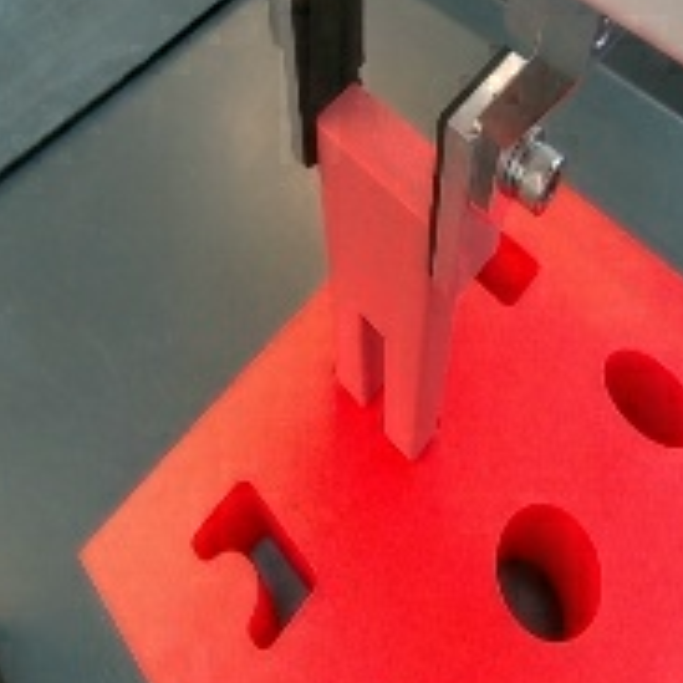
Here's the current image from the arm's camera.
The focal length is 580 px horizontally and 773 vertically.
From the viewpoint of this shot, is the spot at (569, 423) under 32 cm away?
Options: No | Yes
Yes

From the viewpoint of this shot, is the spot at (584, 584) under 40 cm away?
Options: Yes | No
Yes

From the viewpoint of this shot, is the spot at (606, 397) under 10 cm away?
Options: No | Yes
No

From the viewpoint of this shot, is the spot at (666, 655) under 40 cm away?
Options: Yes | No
Yes

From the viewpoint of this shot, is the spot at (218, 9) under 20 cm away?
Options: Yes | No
No

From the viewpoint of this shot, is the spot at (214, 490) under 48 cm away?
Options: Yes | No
Yes

